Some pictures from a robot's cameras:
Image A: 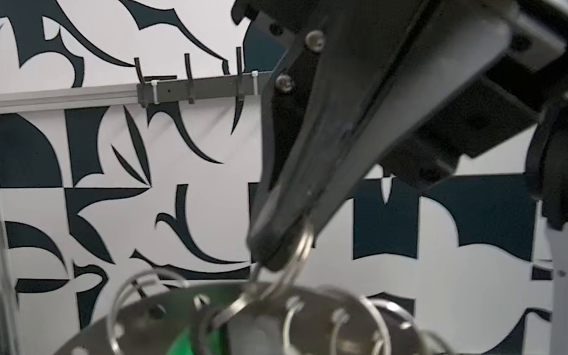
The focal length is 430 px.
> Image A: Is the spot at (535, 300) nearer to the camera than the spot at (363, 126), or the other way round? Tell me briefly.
The spot at (363, 126) sits closer.
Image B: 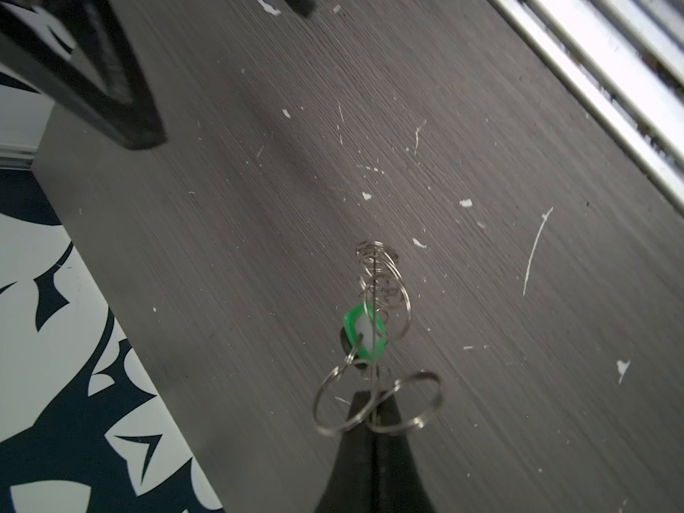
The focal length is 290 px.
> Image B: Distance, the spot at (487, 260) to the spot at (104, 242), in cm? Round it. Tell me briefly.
They're about 63 centimetres apart.
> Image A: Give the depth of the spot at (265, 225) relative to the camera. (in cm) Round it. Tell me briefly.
Roughly 10 centimetres from the viewpoint.
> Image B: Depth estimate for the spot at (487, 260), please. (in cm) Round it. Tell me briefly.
I'd estimate 27 centimetres.
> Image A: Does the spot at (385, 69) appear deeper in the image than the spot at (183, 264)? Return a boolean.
false
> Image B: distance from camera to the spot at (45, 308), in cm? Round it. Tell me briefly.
I'd say 56 centimetres.
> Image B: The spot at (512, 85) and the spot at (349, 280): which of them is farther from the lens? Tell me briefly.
the spot at (349, 280)
